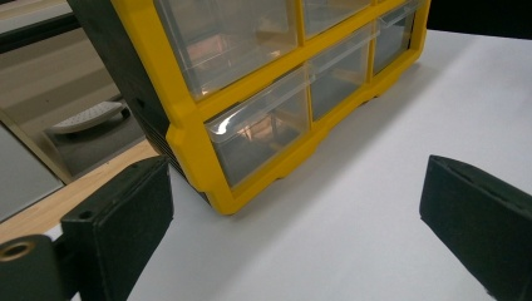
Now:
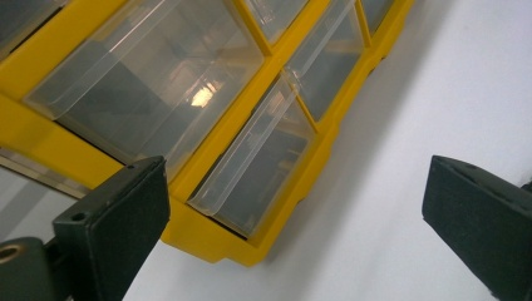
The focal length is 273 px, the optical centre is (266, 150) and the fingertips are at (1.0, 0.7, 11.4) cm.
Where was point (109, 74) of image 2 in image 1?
out of view
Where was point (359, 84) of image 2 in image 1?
[352, 108]
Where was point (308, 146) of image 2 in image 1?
[299, 136]
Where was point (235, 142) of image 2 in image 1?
[255, 96]
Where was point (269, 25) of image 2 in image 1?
[309, 24]
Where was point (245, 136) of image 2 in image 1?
[265, 94]
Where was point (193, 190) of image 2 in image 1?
[211, 117]
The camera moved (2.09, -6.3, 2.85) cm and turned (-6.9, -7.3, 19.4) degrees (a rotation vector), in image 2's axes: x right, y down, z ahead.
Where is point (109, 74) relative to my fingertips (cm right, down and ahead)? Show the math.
Match in image 1: out of view, so can't triangulate
Depth by eye ≈ 13.0 cm
Right of the camera = (x - centre x) × depth / focal length = (109 - 266) × 13.0 / 273 = -7.5 cm
Down from the camera = (y - centre y) × depth / focal length = (74 - 150) × 13.0 / 273 = -3.6 cm
From the fingertips = (right, down, depth) - fingertips = (-7.5, -3.6, 13.0) - (1.0, 0.7, 11.4) = (-8.5, -4.3, 1.6) cm
Between the fingers? no
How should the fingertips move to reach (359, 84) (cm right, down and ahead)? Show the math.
Match in image 1: (352, 108)
Lens distortion: small
Corrected for the turn = (352, 108) rotated by (6.9, 7.3, -19.4) degrees = (368, 36)
Parallax in y = 36 - 84 = -48 px
Pixels from centre = 36 - 150 = -114 px
Depth = (focal length × move down - pixels from centre × move ahead) / parallax = (273 × (-6.3) - (-114) × 2.85) / (-48) = (-1719.9 - (-324.9)) / (-48) = -1395 / (-48) = 29.1 cm
Right of the camera = (x - centre x) × depth / focal length = (359 - 266) × 29.1 / 273 = 9.9 cm
Down from the camera = (y - centre y) × depth / focal length = (84 - 150) × 29.1 / 273 = -7.0 cm
From the fingertips = (right, down, depth) - fingertips = (9.9, -7.0, 29.1) - (1.0, 0.7, 11.4) = (8.9, -7.7, 17.7) cm
Between the fingers? no
